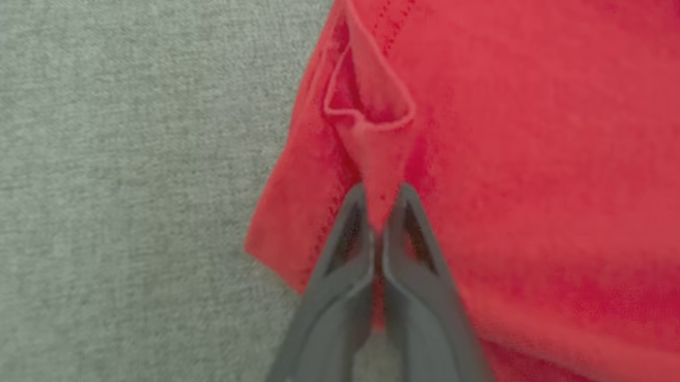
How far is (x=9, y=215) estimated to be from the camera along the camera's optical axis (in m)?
0.10

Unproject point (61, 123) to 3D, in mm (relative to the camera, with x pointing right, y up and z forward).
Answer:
(-57, 14, 106)

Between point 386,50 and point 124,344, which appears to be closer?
point 124,344

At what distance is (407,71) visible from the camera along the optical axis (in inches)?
4.36

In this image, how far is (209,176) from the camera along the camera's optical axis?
102mm

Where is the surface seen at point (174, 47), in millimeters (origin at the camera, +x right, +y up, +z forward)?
(-37, 32, 112)

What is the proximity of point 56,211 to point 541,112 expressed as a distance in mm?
101

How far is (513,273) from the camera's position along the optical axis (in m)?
0.10

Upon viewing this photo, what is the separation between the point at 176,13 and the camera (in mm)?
115

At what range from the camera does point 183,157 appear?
103 millimetres

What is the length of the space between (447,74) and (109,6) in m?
0.08

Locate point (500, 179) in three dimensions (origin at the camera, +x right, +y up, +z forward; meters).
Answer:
(0.032, 0.002, 0.102)

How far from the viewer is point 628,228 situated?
0.323 ft

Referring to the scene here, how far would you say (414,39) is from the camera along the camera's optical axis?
0.374 feet

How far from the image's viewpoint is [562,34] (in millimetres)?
118

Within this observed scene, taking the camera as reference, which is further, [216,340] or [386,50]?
[386,50]

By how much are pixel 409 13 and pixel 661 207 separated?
0.227 feet

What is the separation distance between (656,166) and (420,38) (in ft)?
0.19

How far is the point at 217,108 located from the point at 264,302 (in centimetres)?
4.2

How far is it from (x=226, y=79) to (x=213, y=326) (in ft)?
0.17
